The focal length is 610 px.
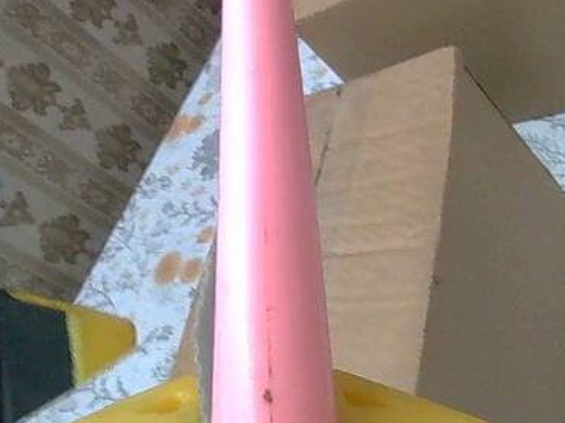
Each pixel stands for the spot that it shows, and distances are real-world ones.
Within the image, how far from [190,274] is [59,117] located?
0.31m

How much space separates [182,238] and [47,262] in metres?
0.24

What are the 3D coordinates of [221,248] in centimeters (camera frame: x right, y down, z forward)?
(-0.7, 0.4, 7.0)

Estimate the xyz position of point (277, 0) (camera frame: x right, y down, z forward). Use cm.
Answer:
(-0.1, -3.0, 8.4)

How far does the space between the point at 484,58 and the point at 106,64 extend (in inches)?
22.00

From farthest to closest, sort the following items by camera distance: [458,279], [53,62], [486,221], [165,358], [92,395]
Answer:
[53,62] → [92,395] → [165,358] → [486,221] → [458,279]

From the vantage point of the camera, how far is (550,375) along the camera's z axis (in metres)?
0.30

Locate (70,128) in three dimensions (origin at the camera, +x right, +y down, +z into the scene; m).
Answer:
(-0.276, -0.108, 0.775)

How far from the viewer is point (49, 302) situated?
0.954ft

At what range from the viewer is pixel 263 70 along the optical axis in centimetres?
7.8

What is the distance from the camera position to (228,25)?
0.275ft

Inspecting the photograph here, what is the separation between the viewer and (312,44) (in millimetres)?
414

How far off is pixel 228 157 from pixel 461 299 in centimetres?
18.9

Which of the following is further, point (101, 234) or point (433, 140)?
point (101, 234)

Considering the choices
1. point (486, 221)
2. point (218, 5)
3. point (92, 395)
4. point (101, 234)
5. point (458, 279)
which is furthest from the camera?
point (218, 5)

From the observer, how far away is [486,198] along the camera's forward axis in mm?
272

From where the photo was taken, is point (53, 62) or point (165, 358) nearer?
point (165, 358)

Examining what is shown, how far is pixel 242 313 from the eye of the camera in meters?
0.06

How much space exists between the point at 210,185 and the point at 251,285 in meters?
0.60

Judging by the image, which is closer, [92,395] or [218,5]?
[92,395]

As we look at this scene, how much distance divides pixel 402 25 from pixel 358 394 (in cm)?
33.4

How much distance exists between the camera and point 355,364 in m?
0.23

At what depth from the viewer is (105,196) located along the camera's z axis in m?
0.82
